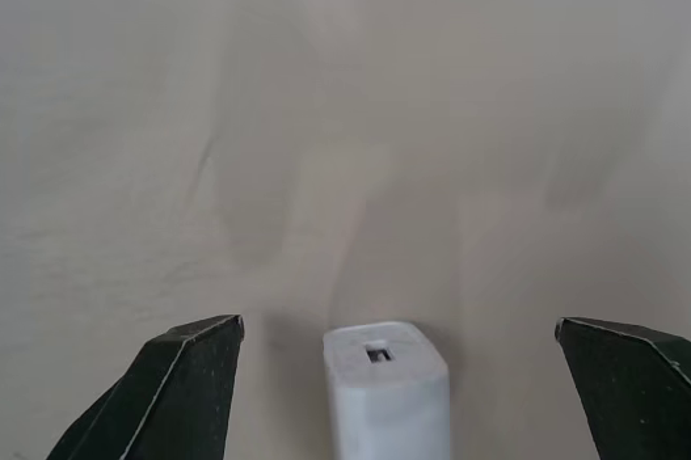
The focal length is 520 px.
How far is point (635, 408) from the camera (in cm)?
7.8
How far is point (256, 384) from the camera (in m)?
0.121
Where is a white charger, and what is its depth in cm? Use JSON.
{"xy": [390, 422], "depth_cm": 9.1}
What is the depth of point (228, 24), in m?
0.103
